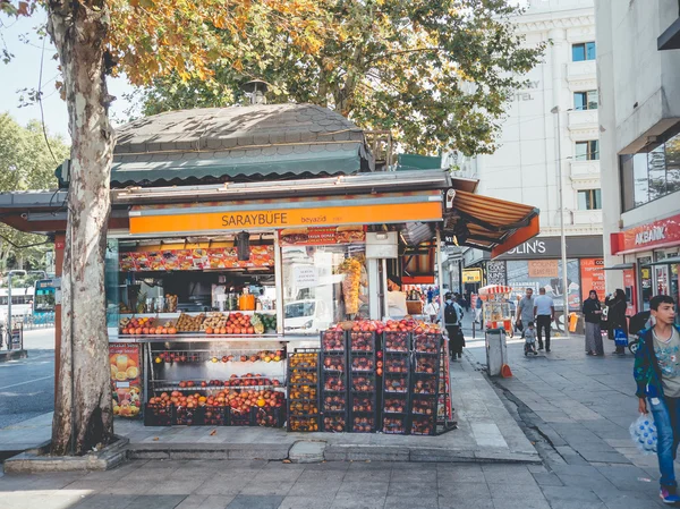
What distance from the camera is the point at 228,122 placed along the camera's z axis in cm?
1075

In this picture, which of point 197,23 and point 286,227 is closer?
point 286,227

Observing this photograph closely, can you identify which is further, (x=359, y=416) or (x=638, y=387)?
(x=359, y=416)

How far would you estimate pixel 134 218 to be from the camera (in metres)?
8.68

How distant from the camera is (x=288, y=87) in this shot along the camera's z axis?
712 inches

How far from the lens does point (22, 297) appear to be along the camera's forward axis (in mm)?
53031

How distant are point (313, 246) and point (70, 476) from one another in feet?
14.1

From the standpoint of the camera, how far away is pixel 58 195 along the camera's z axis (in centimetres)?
891

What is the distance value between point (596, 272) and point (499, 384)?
2330cm

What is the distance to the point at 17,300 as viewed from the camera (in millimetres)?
52406

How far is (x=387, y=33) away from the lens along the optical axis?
16766 millimetres

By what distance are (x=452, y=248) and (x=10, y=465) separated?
46.5 meters

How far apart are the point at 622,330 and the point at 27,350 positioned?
22.5 metres

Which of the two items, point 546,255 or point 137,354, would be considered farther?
point 546,255

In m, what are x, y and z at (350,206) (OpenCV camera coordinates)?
(0.14, -0.63, 8.19)

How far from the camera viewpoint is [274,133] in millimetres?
9961

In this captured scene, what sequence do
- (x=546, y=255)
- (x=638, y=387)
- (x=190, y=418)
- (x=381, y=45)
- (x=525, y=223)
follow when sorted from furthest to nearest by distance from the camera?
(x=546, y=255), (x=381, y=45), (x=525, y=223), (x=190, y=418), (x=638, y=387)

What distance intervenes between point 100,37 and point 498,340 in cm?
1045

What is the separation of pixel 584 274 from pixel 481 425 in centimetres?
2779

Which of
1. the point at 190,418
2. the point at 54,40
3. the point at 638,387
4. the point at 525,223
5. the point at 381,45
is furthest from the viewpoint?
the point at 381,45

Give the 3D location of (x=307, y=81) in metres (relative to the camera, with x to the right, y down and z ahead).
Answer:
(-0.95, -5.11, 18.14)

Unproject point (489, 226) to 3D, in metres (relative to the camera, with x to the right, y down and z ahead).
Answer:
(2.72, -0.52, 11.26)

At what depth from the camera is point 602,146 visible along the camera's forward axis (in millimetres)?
24156
